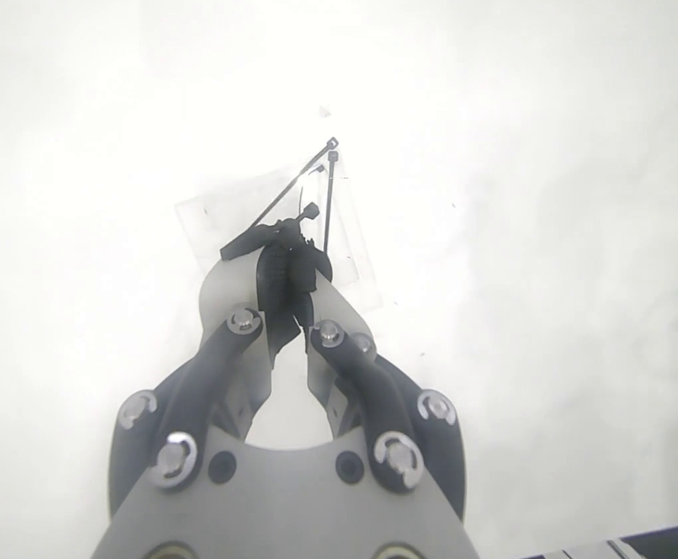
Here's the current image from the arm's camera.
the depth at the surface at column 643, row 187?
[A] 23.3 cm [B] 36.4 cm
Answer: A
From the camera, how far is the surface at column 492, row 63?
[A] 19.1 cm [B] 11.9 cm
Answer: A
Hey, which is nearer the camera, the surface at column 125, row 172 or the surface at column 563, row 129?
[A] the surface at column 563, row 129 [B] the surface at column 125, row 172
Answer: B
